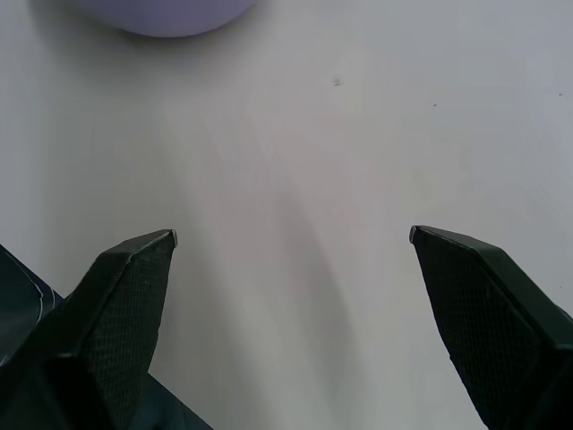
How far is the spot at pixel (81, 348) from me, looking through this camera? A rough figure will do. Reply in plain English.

The spot at pixel (81, 348) sits about 0.05 metres away.

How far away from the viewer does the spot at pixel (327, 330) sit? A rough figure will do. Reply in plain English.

Depth: 0.15 metres.

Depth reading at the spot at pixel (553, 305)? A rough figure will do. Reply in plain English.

It's about 0.06 metres away.

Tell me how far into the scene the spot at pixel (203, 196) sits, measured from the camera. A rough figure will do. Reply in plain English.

Estimated at 0.16 metres.

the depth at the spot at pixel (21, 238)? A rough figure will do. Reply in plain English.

Estimated at 0.15 metres.

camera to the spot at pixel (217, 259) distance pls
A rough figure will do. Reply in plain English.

It's roughly 0.15 metres from the lens.

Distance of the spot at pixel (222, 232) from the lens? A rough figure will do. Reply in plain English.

Depth: 0.16 metres.

